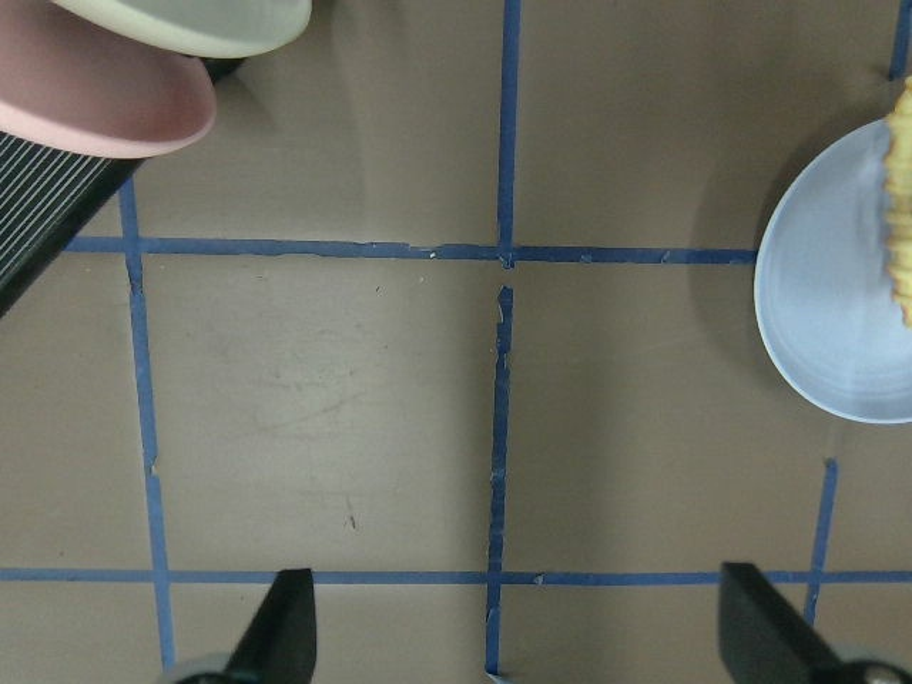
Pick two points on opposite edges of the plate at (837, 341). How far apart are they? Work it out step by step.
Real span ≈ 16.9 cm
Edges: (815, 160), (844, 416)
Apparent span = √((844 - 815)² + (416 - 160)²) = 258 px
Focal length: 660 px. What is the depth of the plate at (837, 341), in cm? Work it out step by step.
Distance from the camera = focal length × real span / apparent span = 660 × 16.9 / 258 = 43.2 cm
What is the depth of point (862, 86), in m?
0.414
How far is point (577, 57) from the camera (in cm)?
40.5
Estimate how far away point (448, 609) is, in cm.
48.9
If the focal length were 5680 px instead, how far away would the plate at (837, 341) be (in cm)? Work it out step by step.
Distance from the camera = focal length × real span / apparent span = 5680 × 16.9 / 258 = 372.1 cm
